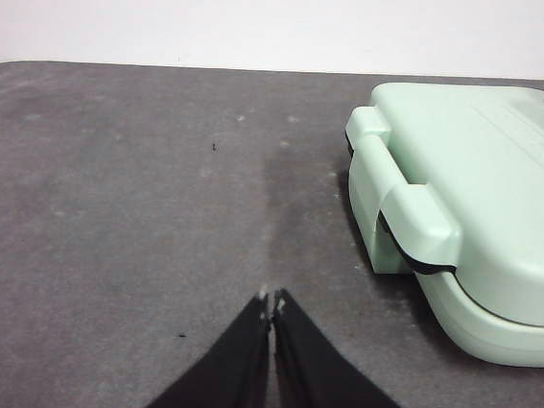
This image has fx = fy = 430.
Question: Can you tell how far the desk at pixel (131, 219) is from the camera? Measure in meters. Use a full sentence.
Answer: Measured from the camera, the desk at pixel (131, 219) is 0.344 m away.

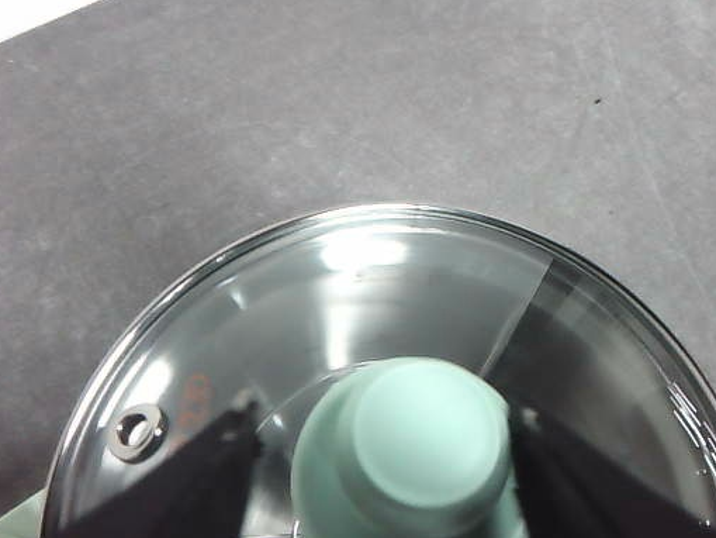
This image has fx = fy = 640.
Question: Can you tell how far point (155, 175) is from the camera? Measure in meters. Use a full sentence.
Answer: Measured from the camera, point (155, 175) is 0.373 m away.

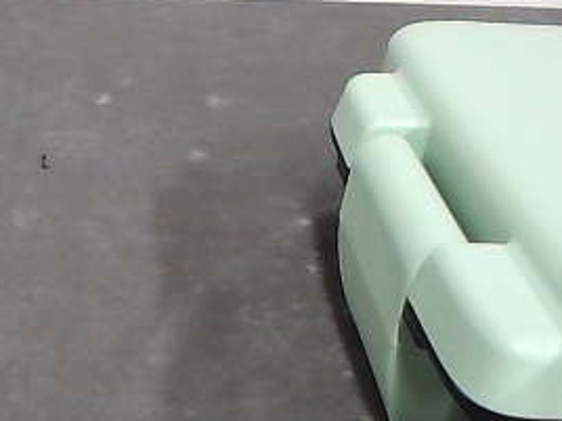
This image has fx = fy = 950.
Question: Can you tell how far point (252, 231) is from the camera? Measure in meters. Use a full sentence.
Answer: Measured from the camera, point (252, 231) is 0.414 m away.

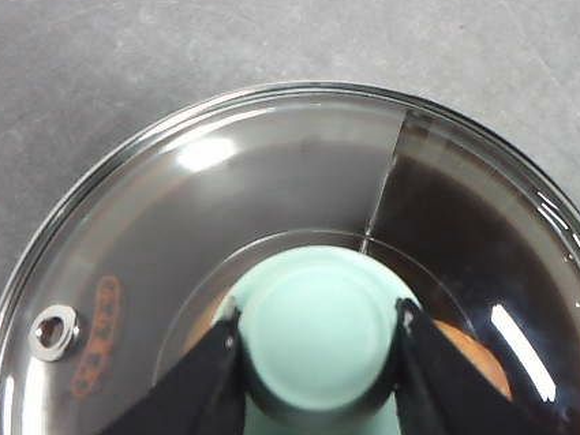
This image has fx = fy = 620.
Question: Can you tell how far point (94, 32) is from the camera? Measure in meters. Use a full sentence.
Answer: Measured from the camera, point (94, 32) is 0.362 m away.

